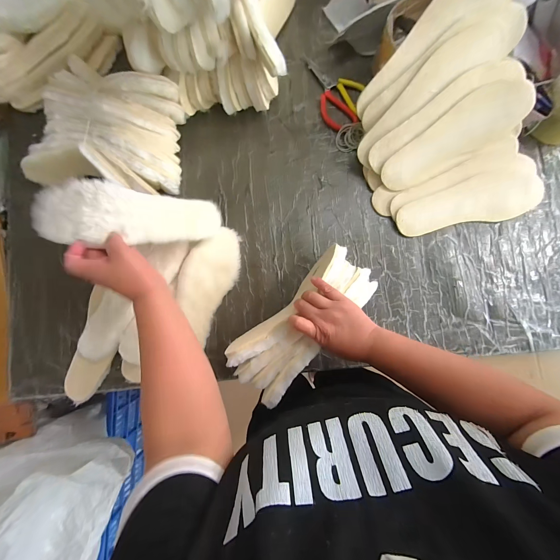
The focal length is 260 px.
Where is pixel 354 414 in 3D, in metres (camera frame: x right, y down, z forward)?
(0.078, 0.140, 0.268)

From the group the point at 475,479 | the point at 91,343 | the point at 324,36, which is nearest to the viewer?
the point at 475,479

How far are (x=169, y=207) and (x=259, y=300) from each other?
0.228 m

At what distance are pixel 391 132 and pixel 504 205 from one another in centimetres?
25.9

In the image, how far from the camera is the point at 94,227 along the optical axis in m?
0.355

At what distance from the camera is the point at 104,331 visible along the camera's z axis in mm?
464

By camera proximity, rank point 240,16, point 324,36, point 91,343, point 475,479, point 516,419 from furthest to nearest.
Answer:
point 324,36 > point 91,343 > point 240,16 > point 516,419 > point 475,479

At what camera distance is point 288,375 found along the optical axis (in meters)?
0.421

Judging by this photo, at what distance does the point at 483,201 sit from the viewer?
0.494 metres

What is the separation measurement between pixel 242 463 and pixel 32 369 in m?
0.512

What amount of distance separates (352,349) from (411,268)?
0.233 meters

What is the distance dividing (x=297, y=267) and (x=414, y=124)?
32.8 centimetres

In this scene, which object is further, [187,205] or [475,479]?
[187,205]

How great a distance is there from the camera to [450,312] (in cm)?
48.3

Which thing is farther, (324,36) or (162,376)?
(324,36)

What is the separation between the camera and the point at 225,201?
53.4cm

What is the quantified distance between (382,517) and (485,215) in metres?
0.532

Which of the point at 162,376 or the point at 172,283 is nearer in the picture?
the point at 162,376

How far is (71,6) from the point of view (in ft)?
1.676

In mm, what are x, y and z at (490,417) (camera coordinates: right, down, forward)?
(240, 157, 294)

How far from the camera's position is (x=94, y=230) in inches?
13.96

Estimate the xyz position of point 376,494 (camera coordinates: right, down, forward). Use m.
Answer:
(0.077, 0.172, 0.207)

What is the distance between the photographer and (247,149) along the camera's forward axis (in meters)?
0.542
